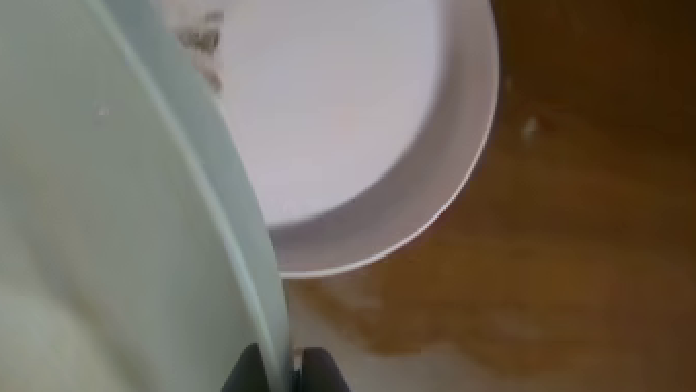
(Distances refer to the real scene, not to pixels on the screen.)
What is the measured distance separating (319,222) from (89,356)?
7.88 inches

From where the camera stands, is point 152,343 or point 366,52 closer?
point 152,343

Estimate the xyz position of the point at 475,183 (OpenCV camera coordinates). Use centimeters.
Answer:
(6.8, -0.8, 37.1)

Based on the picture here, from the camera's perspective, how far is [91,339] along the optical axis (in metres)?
0.118

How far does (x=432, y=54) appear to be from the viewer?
13.62 inches

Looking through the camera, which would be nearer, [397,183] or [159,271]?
[159,271]

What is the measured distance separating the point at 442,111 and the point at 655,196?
18.2 cm

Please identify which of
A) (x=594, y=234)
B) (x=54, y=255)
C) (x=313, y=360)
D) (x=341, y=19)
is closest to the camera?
(x=313, y=360)

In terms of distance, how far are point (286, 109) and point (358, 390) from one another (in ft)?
0.462

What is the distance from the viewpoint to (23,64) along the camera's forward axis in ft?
0.322

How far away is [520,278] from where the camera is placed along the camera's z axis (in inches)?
15.22

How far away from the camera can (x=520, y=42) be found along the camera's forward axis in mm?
389

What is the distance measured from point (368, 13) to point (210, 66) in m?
0.087

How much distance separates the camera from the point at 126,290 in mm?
111

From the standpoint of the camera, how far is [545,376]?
396 mm

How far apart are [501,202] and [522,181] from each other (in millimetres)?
19

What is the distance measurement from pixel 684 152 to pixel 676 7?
9.9cm

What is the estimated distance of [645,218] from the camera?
17.27 inches

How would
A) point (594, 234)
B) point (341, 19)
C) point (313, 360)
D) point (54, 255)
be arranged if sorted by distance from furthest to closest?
1. point (594, 234)
2. point (341, 19)
3. point (54, 255)
4. point (313, 360)

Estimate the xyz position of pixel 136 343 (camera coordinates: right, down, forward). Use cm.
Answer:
(-3.7, 2.6, 11.5)

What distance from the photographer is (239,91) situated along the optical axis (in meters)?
0.298

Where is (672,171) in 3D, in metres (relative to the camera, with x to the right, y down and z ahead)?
(0.209, -0.017, 0.453)

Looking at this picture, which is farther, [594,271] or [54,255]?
[594,271]
